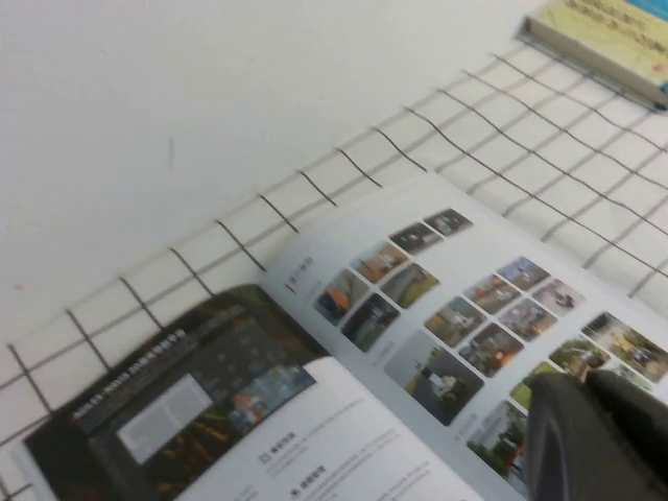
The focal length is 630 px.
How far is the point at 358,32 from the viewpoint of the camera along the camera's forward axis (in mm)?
588

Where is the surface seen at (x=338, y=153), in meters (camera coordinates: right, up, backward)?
(0.009, 0.109, -0.654)

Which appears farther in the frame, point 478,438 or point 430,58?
point 430,58

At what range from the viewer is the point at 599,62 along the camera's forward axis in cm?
71.4

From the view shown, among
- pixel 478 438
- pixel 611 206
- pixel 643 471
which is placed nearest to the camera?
pixel 643 471

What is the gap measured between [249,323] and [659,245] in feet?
1.17

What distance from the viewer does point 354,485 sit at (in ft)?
1.33

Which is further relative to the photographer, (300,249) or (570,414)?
(300,249)

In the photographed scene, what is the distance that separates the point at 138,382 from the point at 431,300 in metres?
0.23

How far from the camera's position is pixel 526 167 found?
62.6 cm

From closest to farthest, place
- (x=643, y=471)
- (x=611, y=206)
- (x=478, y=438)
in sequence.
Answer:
(x=643, y=471) < (x=478, y=438) < (x=611, y=206)

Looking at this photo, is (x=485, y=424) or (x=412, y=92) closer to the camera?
(x=485, y=424)

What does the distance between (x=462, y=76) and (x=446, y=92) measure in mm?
35

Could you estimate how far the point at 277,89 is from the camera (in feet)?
1.83

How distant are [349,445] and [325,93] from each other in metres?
0.34

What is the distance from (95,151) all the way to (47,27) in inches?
3.90

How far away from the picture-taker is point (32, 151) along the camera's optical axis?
0.44 metres

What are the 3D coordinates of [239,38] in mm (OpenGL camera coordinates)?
(-71, 173, -496)

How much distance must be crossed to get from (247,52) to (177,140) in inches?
3.56

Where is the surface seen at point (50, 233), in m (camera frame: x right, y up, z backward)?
(-0.212, 0.019, -0.481)

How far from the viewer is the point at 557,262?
54.3 centimetres

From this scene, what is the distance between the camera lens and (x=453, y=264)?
52.2cm

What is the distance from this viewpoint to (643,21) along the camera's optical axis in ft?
2.46
